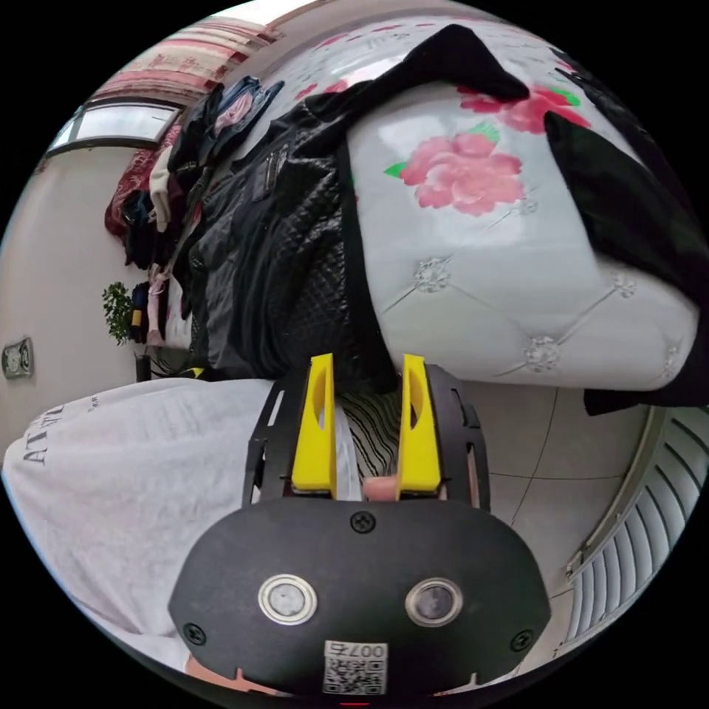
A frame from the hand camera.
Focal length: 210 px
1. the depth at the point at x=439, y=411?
It's roughly 3.2 in from the lens.
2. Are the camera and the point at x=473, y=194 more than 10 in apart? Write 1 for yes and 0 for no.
0
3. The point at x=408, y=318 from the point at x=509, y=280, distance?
Around 3.5 in, point to point.
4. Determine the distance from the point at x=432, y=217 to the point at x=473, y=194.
Around 1.8 in.
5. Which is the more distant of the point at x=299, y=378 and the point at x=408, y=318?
the point at x=408, y=318
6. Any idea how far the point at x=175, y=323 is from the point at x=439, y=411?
About 37.8 in, straight-line.
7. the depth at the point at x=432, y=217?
That's 5.9 in.
